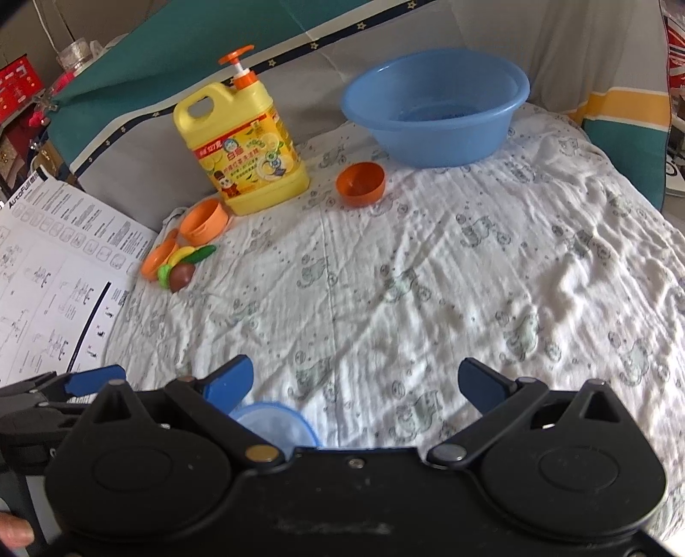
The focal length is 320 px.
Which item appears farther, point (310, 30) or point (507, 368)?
point (310, 30)

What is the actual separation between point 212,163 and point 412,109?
1.177ft

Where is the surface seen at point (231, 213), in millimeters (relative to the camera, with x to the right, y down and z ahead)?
(-225, -127, 543)

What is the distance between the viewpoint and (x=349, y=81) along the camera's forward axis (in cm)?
50.2

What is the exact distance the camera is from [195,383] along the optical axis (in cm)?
9.5

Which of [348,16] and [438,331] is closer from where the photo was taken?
[438,331]

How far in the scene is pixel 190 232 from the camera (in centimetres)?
48.4

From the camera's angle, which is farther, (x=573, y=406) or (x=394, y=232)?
(x=394, y=232)

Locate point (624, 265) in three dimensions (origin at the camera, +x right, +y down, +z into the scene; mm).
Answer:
(262, -17, 227)

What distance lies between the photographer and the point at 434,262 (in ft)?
1.035

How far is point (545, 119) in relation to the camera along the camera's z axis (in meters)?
0.403

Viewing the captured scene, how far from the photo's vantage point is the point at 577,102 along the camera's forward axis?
1.341 ft

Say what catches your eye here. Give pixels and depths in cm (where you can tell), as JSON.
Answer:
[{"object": "flat orange dish", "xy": [157, 259]}, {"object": "big blue basin", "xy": [433, 107], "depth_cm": 50.0}, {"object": "orange round bowl", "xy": [204, 223]}, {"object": "crumpled white cloth", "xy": [428, 279], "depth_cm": 30.7}, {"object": "yellow dish-soap jug", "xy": [244, 150], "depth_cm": 42.6}, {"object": "printed instruction sheet", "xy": [52, 274]}]

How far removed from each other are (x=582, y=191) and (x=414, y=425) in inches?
12.57

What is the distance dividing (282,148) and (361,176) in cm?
13.1

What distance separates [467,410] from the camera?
0.215 metres

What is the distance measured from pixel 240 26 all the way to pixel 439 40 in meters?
0.349

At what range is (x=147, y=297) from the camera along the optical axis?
1.603 feet
